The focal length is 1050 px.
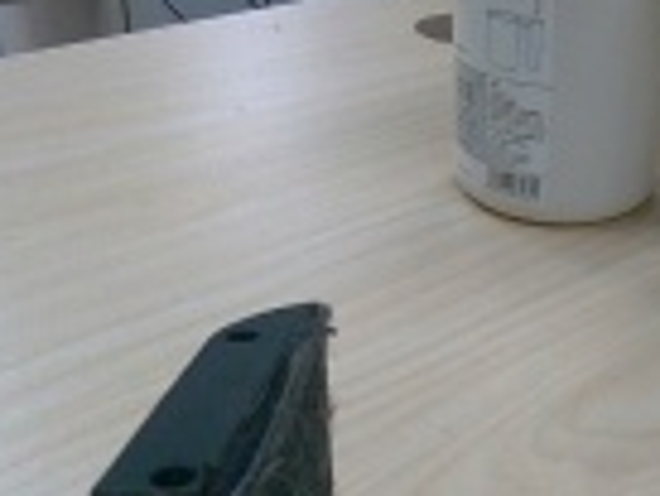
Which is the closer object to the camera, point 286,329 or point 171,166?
point 286,329

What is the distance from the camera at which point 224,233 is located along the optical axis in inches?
13.39

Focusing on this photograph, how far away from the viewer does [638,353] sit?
27.2 cm

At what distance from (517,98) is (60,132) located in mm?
185

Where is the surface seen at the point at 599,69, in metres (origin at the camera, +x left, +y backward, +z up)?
(-0.080, -0.303, 0.053)

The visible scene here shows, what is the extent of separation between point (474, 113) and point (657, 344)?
98 mm

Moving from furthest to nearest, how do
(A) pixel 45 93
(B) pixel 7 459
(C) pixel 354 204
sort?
(A) pixel 45 93
(C) pixel 354 204
(B) pixel 7 459

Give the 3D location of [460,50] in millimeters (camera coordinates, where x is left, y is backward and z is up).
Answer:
(-42, -329, 62)

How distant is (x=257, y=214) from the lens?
1.150 ft

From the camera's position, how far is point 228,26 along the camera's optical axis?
20.78 inches

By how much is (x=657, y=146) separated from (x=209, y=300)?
151 mm

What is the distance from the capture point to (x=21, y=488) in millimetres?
239

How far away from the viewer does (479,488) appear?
0.230 metres

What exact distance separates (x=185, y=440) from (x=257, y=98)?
373 mm

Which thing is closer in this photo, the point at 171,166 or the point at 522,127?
the point at 522,127

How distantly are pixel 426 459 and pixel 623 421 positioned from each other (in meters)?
0.051

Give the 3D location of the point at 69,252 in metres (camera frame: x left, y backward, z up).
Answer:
(0.076, -0.333, -0.002)

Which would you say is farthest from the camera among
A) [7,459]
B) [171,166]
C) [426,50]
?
[426,50]

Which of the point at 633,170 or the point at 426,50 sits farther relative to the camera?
the point at 426,50

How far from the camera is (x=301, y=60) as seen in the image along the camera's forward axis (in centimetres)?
48.2

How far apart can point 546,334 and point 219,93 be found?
0.697 ft

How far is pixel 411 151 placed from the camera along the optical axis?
39.1 cm

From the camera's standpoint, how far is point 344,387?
26.6 cm
